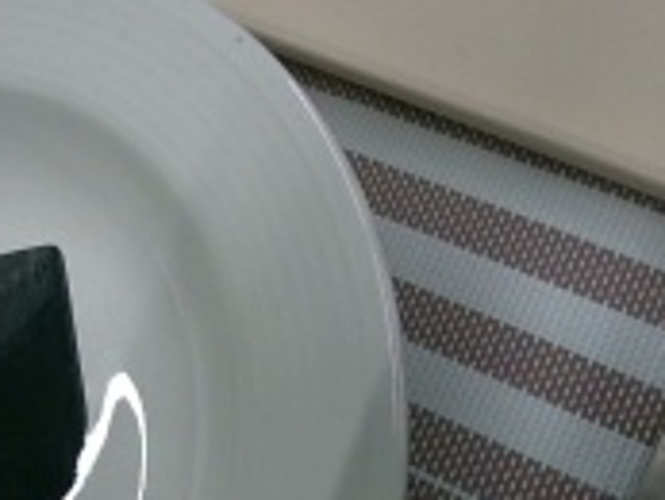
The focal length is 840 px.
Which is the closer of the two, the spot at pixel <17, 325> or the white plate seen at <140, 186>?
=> the spot at pixel <17, 325>
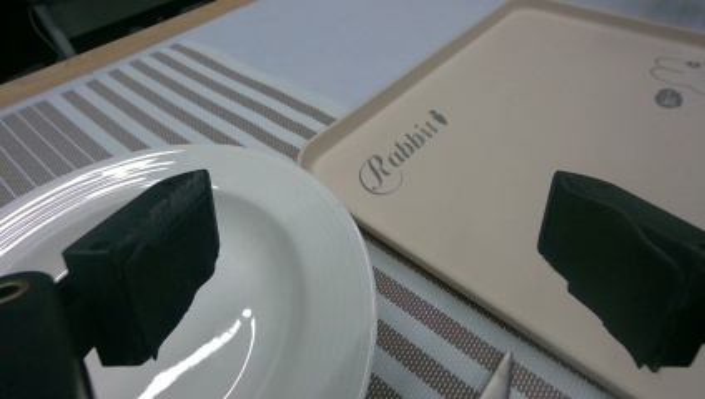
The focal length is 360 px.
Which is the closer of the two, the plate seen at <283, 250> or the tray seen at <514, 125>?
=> the plate
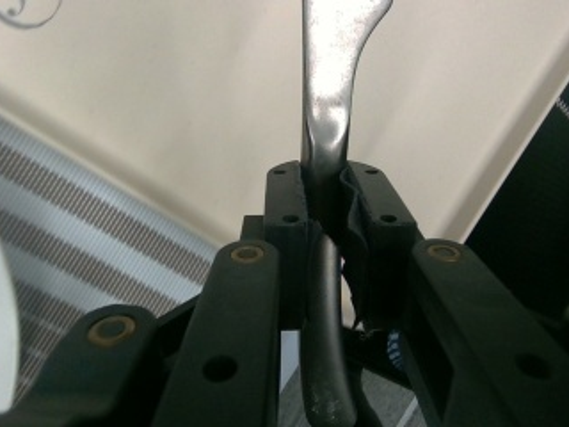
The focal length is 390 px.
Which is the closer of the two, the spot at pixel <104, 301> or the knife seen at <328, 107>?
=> the knife seen at <328, 107>
